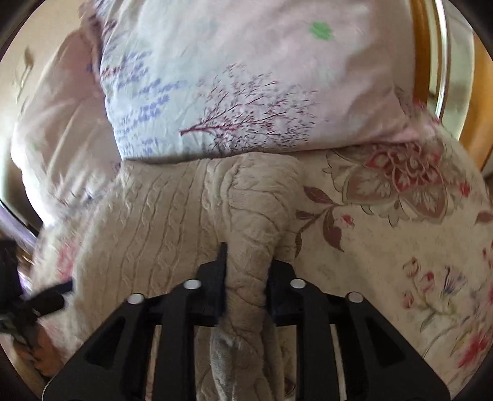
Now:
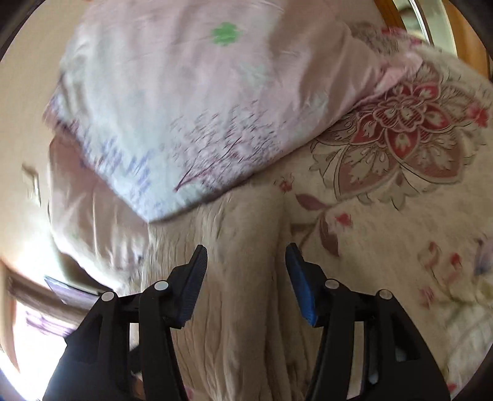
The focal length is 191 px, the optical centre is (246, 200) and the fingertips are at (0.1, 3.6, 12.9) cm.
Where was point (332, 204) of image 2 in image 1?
[340, 204]
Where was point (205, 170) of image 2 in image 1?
[230, 125]
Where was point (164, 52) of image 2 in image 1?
[264, 10]
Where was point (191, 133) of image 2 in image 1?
[240, 85]
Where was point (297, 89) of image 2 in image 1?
[350, 102]
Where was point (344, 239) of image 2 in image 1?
[346, 235]
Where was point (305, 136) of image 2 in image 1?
[331, 142]
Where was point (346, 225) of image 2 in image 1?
[349, 224]
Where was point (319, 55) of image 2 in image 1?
[373, 89]
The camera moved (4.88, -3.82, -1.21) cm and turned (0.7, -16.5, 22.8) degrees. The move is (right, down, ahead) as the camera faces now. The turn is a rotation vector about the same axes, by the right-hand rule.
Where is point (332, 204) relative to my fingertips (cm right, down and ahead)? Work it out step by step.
Match in image 1: (340, 204)
Lens distortion: small
Corrected for the turn = (340, 204) rotated by (-0.7, 16.5, -22.8) degrees = (413, 150)
Shift in x = 413 − 332 = 81 px
Pixels from centre = 413 − 246 = 167 px
Depth = (focal length × move right − pixels from centre × move ahead) / shift = (191 × 4.88 − 167 × (-1.21)) / 81 = (932.08 − (-202.07)) / 81 = 1134.15 / 81 = 14.0 cm
Right of the camera ≈ 6.9 cm
Down from the camera ≈ 0.3 cm
Offset = (right, down, depth) − fingertips = (6.9, 0.3, 14.0) − (0.1, 3.6, 12.9) = (6.8, -3.3, 1.1) cm
Is that point where the fingertips would close? no
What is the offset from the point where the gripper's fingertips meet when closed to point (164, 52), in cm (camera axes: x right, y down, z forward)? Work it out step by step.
Match in image 1: (264, 10)
Lens distortion: noticeable, but triangulation still works here
Corrected for the turn = (264, 10) rotated by (-0.7, 16.5, -22.8) degrees = (243, 10)
Shift in x = 243 − 164 = 79 px
Pixels from centre = 243 − 246 = -3 px
Depth = (focal length × move right − pixels from centre × move ahead) / shift = (191 × 4.88 − (-3) × (-1.21)) / 79 = (932.08 − 3.63) / 79 = 928.45 / 79 = 11.8 cm
Right of the camera ≈ -7.2 cm
Down from the camera ≈ -13.0 cm
Offset = (right, down, depth) − fingertips = (-7.2, -13.0, 11.8) − (0.1, 3.6, 12.9) = (-7.3, -16.6, -1.1) cm
Is that point where the fingertips would close? no
